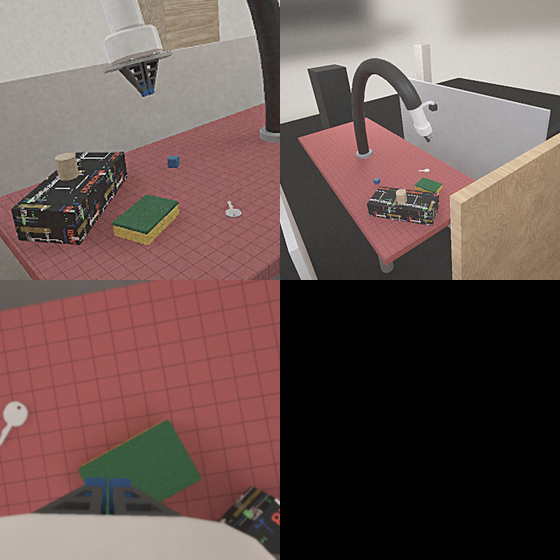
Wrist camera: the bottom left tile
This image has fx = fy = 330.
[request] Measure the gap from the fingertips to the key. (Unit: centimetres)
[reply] 24.4cm
